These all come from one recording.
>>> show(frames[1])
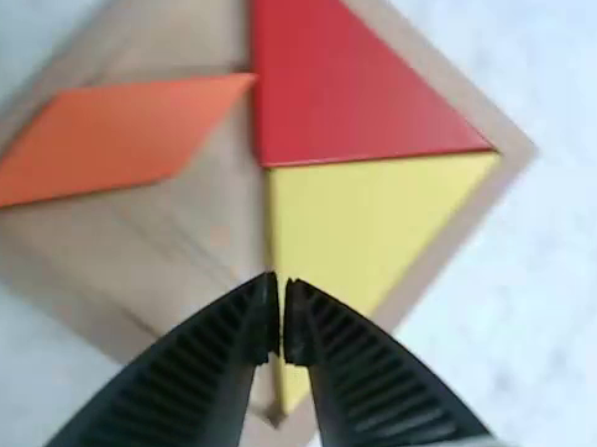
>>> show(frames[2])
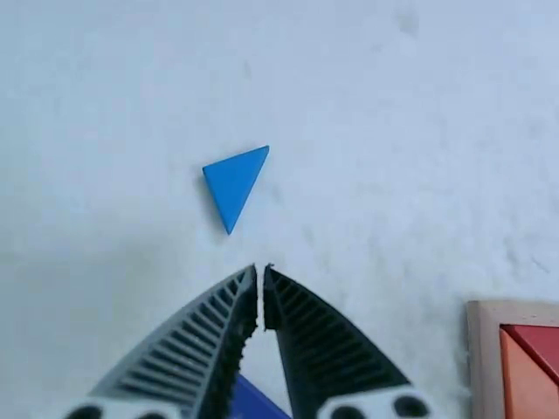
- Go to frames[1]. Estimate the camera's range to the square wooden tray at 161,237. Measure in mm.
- Roughly 154 mm from the viewpoint.
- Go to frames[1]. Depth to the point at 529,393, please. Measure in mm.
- Approximately 170 mm.
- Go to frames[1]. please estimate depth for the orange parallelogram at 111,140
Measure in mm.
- I'd estimate 147 mm.
